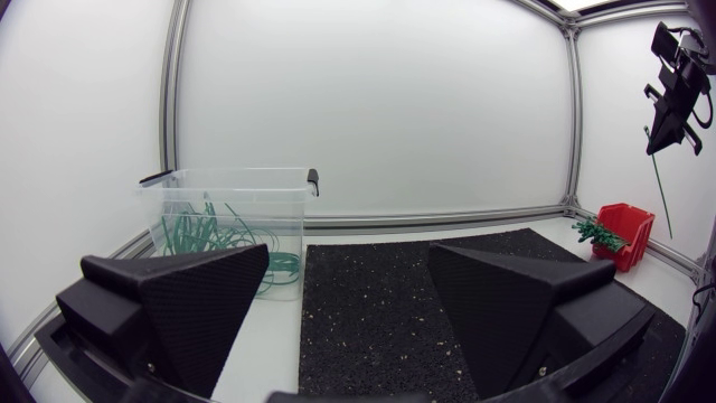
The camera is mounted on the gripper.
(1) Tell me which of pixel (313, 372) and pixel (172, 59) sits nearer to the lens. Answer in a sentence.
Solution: It's pixel (313, 372).
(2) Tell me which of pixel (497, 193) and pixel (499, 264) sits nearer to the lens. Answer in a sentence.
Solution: It's pixel (499, 264).
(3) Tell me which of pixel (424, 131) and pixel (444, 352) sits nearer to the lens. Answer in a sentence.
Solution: It's pixel (444, 352).
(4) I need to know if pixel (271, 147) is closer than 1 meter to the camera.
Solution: yes
